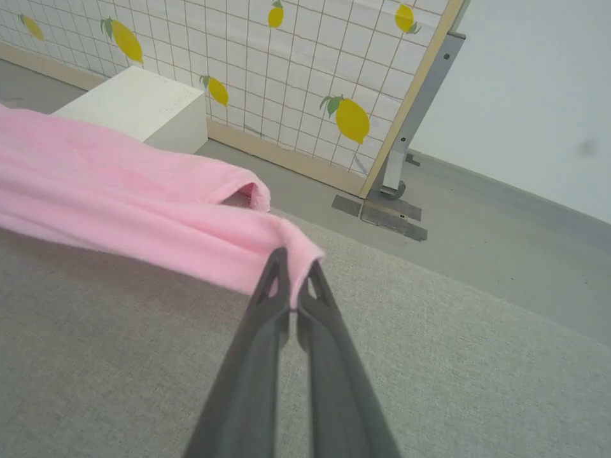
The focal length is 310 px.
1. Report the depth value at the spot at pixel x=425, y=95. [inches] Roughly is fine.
29 in
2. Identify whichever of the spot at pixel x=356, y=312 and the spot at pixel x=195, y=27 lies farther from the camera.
The spot at pixel x=195, y=27
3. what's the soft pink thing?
a piece of pink fabric
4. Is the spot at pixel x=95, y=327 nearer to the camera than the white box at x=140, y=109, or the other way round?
The spot at pixel x=95, y=327
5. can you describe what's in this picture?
a gripper is holding some pink fabric above a grey floor, with a white box and a lemon-patterned tiled panel behind it.
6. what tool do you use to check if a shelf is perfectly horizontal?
a spirit level
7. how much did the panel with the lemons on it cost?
can't tell from the photo
